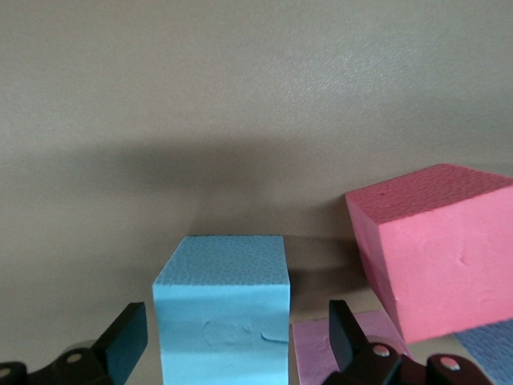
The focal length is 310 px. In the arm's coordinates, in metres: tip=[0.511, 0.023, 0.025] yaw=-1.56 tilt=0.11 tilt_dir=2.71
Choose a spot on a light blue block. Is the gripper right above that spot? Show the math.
Light blue block: at (221, 312)
Spot straight below the gripper: (238, 306)
Error right in the image ~ -0.003 m
Error up in the image ~ 0.016 m
Image right, in the arm's axes = (cos(yaw), sin(yaw)) = (cos(-1.56), sin(-1.56)) = (0.011, -1.000)
Image up, in the arm's axes = (-sin(yaw), cos(yaw)) = (1.000, 0.011)
Move = error right * image right + error up * image up = -0.003 * (0.011, -1.000) + 0.016 * (1.000, 0.011) = (0.016, 0.003) m
Target = tip + move = (0.511, 0.023) + (0.016, 0.003) = (0.527, 0.026) m
Distance to move = sqrt(0.016**2 + 0.003**2) = 0.016 m
Lined up (within 0.02 m)? 0.016 < 0.02, so yes
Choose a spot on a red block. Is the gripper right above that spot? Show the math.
Red block: at (432, 249)
Spot straight below the gripper: (238, 306)
Error right in the image ~ 0.083 m
Error up in the image ~ 0.043 m
Image right, in the arm's axes = (cos(yaw), sin(yaw)) = (cos(-1.56), sin(-1.56)) = (0.011, -1.000)
Image up, in the arm's axes = (-sin(yaw), cos(yaw)) = (1.000, 0.011)
Move = error right * image right + error up * image up = 0.083 * (0.011, -1.000) + 0.043 * (1.000, 0.011) = (0.044, -0.083) m
Target = tip + move = (0.511, 0.023) + (0.044, -0.083) = (0.555, -0.060) m
Distance to move = sqrt(0.044**2 + (-0.083)**2) = 0.094 m
Lined up (within 0.02 m)? 0.094 >= 0.02, so no
